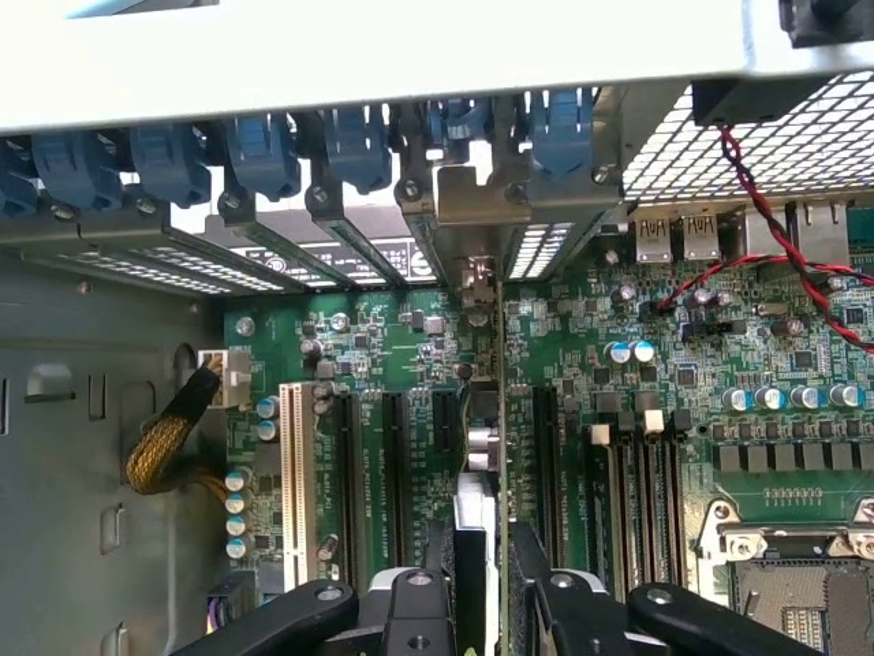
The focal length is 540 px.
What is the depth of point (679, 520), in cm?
21.2
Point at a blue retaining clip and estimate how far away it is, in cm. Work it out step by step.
Pixel: (357, 144)
Opposite edges: (328, 153), (386, 145)
Size in the image = sqrt((386 - 328)^2 + (153 - 145)^2) = 59 px
Actual size ≈ 1.2 cm
Distance from the camera = focal length * actual size / size in the image = 540 * 1.2 / 59 = 11.0 cm
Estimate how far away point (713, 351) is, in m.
0.216
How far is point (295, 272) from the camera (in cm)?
19.0
